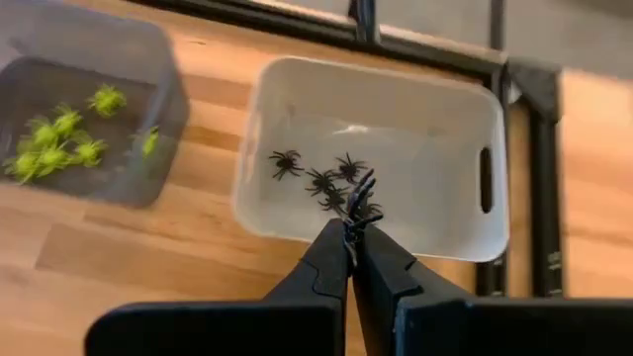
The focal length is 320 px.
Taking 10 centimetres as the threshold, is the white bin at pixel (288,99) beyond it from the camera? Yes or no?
yes
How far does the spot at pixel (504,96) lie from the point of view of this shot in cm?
33.7 centimetres
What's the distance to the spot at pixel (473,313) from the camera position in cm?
3.6 centimetres
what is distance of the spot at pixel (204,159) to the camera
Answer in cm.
30.2 centimetres
